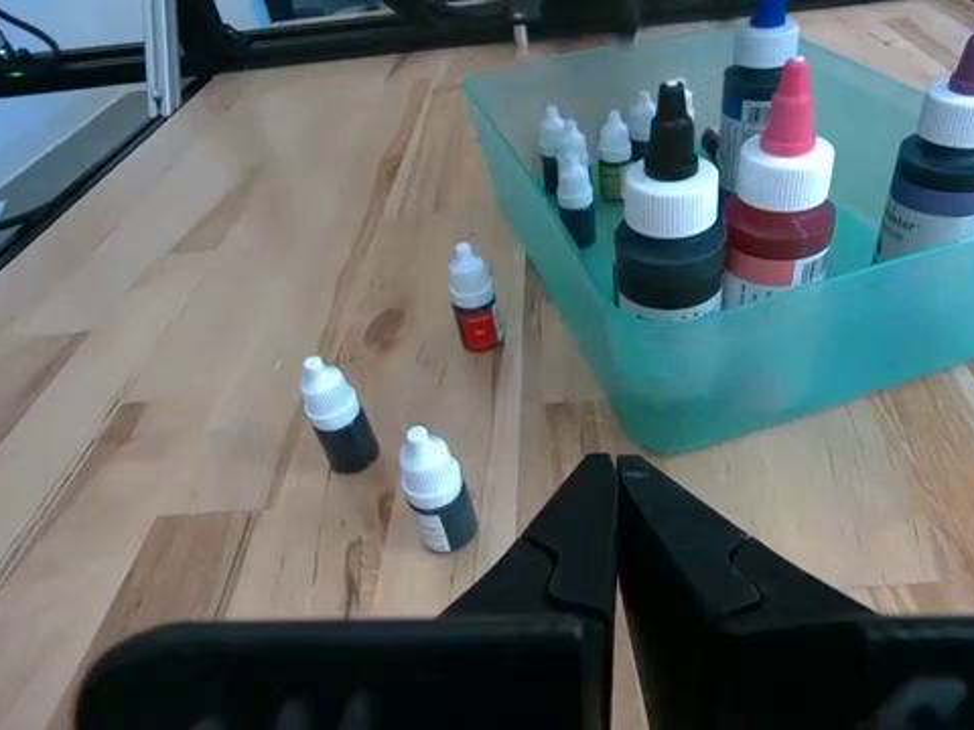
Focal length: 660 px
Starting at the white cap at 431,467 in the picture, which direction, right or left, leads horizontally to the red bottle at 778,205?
right
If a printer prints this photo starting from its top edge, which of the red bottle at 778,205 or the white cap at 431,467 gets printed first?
the red bottle
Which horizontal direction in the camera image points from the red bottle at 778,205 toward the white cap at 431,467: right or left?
left
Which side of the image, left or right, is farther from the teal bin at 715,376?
left
